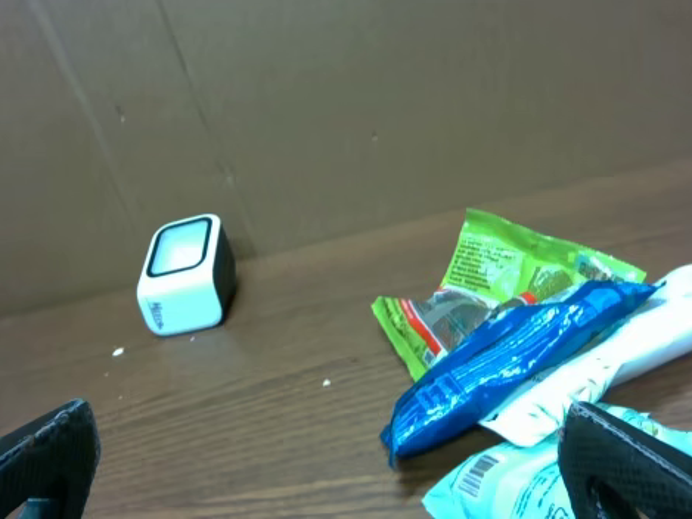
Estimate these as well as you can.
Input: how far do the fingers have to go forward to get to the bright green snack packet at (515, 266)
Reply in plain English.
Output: Along where the gripper points, the separation between its tips and the bright green snack packet at (515, 266) is 27 cm.
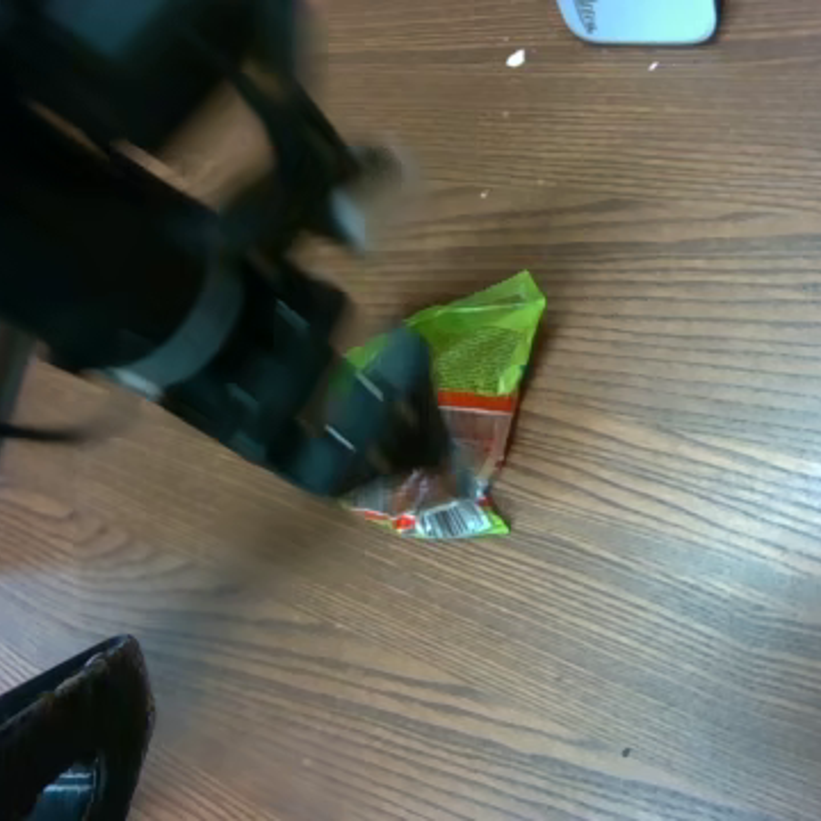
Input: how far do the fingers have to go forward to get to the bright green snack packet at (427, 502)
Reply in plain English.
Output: Along where the gripper points, the separation between its tips and the bright green snack packet at (427, 502) is 27 cm.
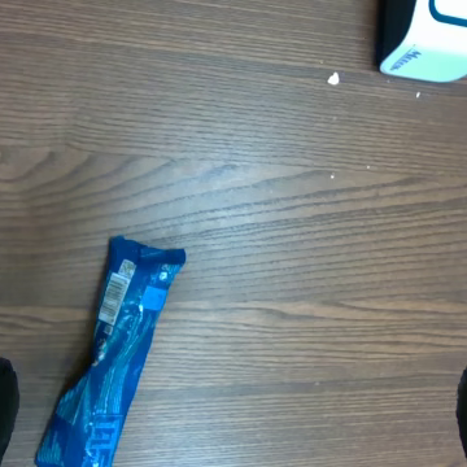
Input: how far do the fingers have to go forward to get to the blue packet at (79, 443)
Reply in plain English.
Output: Along where the gripper points, the separation between its tips and the blue packet at (79, 443) is 14 cm.
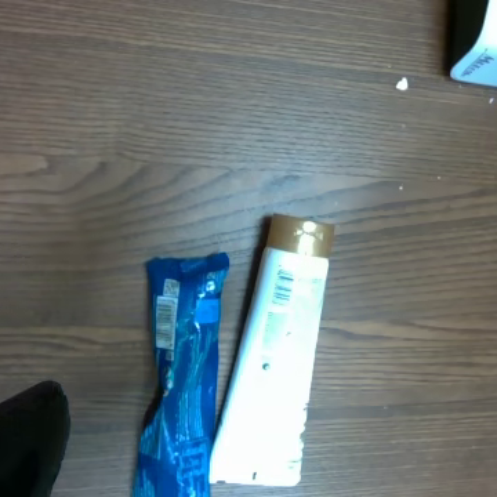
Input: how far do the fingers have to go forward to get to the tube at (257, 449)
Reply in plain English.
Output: Along where the gripper points, the separation between its tips and the tube at (257, 449) is 17 cm.
